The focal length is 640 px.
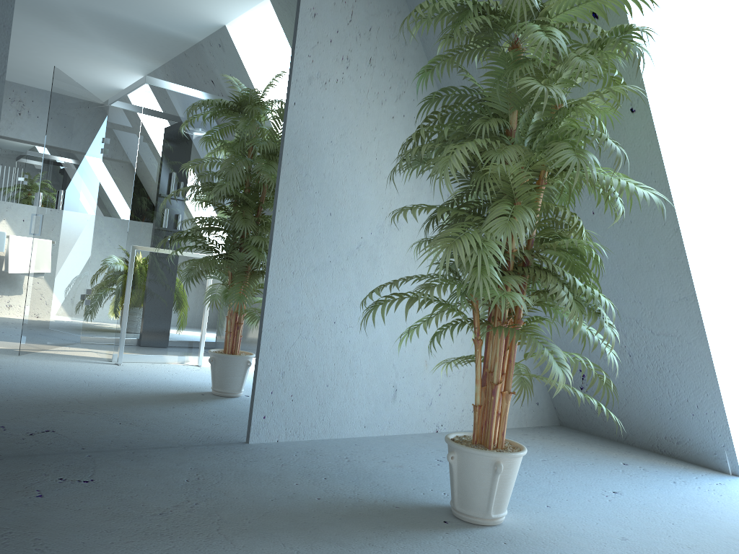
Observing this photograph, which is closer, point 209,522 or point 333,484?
point 209,522

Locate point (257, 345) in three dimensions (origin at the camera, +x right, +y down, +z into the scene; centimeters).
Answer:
(-50, 31, 287)

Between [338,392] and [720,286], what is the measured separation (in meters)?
1.89

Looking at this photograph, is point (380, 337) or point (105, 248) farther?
point (380, 337)

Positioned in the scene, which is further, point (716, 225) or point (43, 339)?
point (716, 225)

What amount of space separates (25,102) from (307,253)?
4.19 feet

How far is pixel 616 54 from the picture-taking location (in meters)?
2.04

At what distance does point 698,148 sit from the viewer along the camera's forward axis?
2846 millimetres

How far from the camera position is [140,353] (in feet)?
8.40

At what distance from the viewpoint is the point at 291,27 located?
288 cm

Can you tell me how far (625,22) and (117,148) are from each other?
6.65 feet

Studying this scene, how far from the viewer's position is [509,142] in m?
2.18

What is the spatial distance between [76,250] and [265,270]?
79cm

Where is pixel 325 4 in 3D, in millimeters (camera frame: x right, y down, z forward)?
(-205, -1260, 2959)

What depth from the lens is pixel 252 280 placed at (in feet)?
9.31

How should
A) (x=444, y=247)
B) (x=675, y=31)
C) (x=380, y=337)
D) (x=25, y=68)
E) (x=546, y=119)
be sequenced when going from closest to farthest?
(x=444, y=247), (x=546, y=119), (x=25, y=68), (x=675, y=31), (x=380, y=337)

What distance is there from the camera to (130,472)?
2287mm

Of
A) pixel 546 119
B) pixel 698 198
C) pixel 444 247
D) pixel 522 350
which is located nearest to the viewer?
pixel 444 247

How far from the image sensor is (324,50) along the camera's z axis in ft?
9.75

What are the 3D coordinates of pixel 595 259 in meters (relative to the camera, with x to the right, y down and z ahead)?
(0.79, -0.06, 2.23)

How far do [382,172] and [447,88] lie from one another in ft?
2.80

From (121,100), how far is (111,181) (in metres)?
0.31

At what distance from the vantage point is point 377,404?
10.7ft
